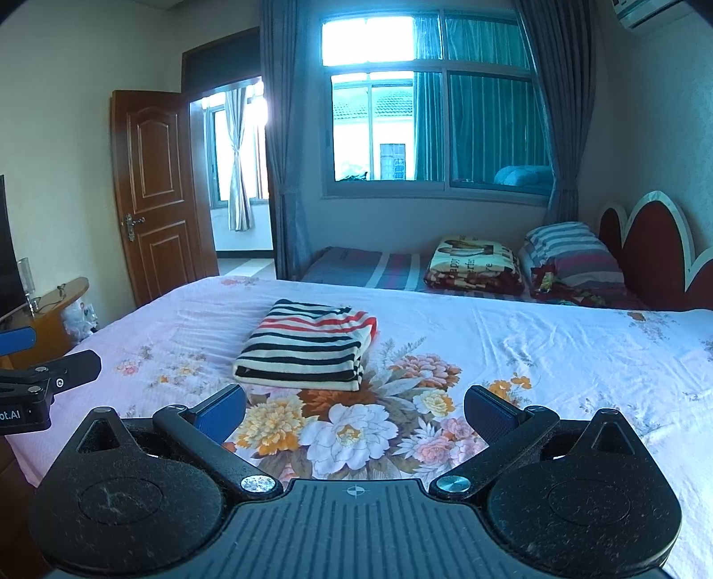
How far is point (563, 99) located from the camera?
1.53m

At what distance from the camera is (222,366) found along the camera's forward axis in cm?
54.0

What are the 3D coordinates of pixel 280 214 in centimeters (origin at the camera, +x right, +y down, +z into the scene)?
(-53.3, -65.6, 220.8)

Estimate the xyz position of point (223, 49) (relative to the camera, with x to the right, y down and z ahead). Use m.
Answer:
(-1.055, -2.061, 1.863)

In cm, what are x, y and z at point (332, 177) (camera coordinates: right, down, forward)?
(-16.9, -93.8, 222.4)

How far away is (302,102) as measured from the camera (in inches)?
75.52

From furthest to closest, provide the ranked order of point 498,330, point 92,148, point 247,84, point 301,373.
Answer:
point 247,84
point 92,148
point 498,330
point 301,373

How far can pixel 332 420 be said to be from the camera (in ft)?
1.37

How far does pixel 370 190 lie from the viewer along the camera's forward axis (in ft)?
7.19

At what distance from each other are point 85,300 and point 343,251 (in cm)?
183.5

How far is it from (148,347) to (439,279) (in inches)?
54.00

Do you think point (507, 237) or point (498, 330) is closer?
point (498, 330)

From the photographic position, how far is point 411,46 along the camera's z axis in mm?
1745

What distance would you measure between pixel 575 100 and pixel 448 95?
0.90 m

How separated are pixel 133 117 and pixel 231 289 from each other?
1.88m

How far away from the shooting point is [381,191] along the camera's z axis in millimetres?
2175

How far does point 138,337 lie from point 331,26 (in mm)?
2464

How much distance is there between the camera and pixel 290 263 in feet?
7.55

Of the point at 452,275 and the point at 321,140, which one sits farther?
the point at 321,140

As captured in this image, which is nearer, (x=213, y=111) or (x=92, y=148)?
(x=92, y=148)

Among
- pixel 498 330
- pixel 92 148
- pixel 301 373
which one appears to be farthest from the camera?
pixel 92 148

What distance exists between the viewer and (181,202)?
2245 millimetres

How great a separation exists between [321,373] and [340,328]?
0.433 ft
